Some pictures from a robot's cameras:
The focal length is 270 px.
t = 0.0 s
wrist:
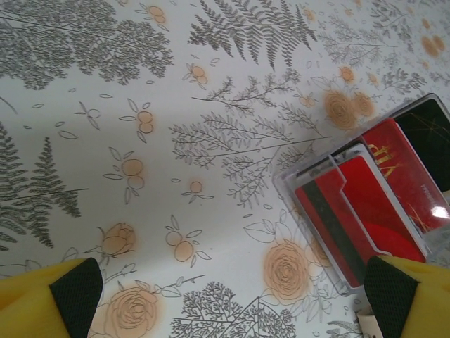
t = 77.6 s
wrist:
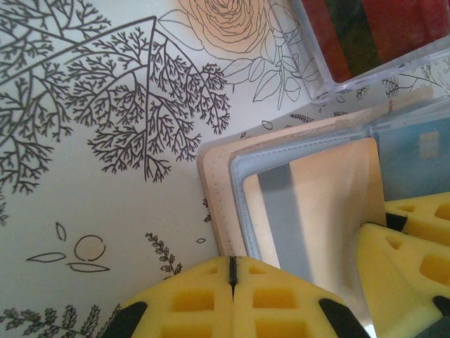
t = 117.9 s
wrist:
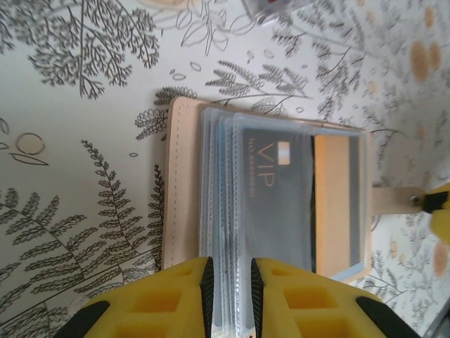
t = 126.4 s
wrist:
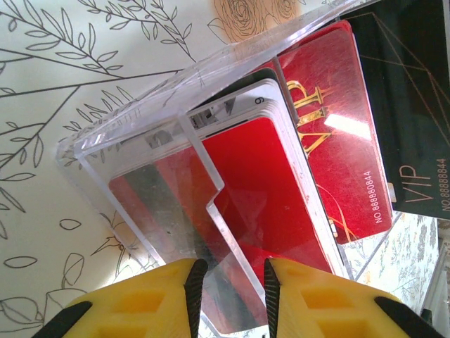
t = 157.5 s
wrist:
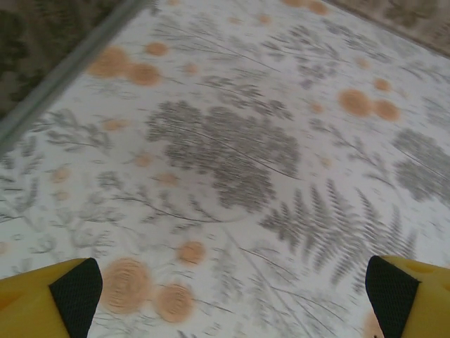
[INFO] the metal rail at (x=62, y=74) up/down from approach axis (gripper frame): Up 0.04 meters.
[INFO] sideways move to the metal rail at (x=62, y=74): Left 0.17 meters.
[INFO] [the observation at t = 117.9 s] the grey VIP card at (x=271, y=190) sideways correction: Right 0.02 meters.
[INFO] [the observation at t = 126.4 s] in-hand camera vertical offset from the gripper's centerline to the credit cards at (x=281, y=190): Up 0.03 meters.
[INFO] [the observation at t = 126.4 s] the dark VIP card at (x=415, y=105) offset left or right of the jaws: Right 0.06 meters.
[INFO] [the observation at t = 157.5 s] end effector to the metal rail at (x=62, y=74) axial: 0.22 meters.
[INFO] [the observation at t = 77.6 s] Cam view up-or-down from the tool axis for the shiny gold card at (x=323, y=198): Up.
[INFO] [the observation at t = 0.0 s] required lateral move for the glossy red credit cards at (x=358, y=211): Right.
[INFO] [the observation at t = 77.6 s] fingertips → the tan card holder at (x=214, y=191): 0.03 meters.
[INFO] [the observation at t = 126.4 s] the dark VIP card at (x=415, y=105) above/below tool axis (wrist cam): Up 0.05 meters.
